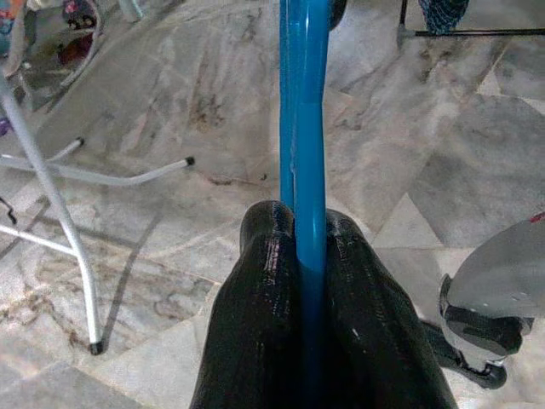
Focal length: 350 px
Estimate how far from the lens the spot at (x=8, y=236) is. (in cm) 107.2
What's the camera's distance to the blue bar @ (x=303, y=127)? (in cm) 7.6
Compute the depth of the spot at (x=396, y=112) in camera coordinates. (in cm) 101.6
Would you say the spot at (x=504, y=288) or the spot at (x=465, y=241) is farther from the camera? spot at (x=465, y=241)
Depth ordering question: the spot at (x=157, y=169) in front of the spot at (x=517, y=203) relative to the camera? Nope
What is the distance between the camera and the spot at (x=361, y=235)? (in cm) 7.4
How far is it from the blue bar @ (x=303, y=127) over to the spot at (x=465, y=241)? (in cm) 84.6
